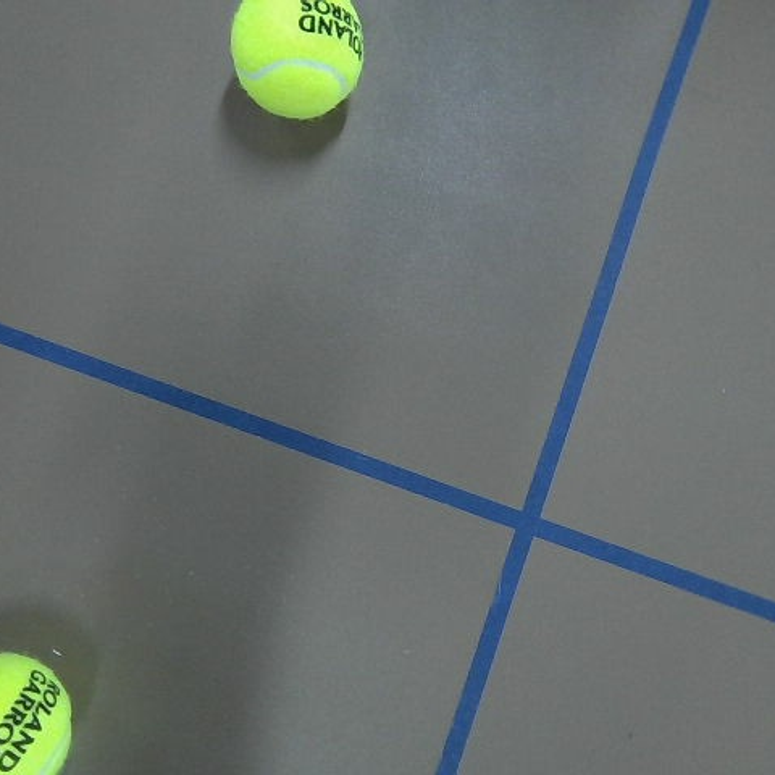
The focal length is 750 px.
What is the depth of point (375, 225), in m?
0.408
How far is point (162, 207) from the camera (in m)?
0.407
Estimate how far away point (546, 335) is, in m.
0.402
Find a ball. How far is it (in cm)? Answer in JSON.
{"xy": [297, 49], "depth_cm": 35.5}
